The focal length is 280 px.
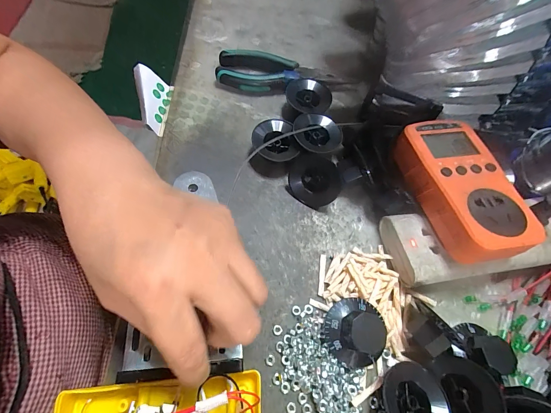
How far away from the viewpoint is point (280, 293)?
9.29 inches

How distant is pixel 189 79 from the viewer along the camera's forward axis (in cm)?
31.9

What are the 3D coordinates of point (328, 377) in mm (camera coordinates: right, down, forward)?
(38, 123, 203)

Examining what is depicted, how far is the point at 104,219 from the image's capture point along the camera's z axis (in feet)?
0.45

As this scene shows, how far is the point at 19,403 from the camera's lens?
9.56 inches

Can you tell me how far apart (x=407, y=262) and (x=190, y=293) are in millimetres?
180

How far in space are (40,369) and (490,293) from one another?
42.2 centimetres

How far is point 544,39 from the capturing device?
243 mm

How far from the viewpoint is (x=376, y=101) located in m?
0.32

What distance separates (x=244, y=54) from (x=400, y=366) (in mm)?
340

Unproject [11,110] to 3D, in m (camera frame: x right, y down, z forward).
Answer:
(-0.191, -0.070, 0.200)

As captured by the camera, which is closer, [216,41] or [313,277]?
[313,277]

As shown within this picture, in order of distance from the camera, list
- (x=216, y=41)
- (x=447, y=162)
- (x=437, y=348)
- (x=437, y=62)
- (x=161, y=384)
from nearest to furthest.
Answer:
(x=161, y=384), (x=437, y=348), (x=447, y=162), (x=437, y=62), (x=216, y=41)

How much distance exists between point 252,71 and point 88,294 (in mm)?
325

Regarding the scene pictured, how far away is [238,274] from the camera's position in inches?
5.67

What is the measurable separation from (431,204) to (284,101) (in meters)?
0.18

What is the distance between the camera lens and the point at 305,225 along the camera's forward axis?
0.27m

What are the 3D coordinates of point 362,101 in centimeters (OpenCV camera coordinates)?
(10.0, -12.0, 33.2)

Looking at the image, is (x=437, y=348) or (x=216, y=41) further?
(x=216, y=41)

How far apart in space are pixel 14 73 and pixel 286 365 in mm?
303

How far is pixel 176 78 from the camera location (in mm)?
320

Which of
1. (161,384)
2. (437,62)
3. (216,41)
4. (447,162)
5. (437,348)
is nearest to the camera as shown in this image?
(161,384)

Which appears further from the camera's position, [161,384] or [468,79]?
[468,79]
